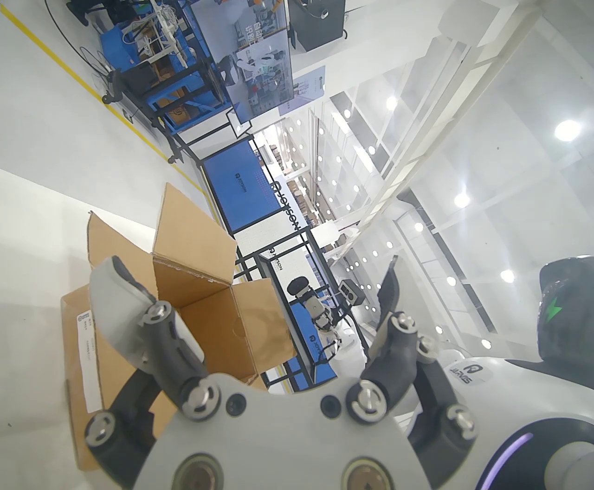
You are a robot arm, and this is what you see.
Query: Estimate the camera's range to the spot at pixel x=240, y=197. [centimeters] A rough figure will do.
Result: Looks like 371 centimeters.
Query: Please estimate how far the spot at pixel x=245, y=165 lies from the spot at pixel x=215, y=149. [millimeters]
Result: approx 632 millimeters
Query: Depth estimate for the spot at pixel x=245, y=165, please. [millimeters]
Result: Around 3776 millimeters.
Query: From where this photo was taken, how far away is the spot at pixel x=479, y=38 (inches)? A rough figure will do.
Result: The depth is 108 inches.
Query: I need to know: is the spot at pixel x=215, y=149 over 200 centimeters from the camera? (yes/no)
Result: yes
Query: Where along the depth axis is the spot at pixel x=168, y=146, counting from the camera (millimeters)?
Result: The camera is 2873 millimeters from the spot at pixel x=168, y=146.
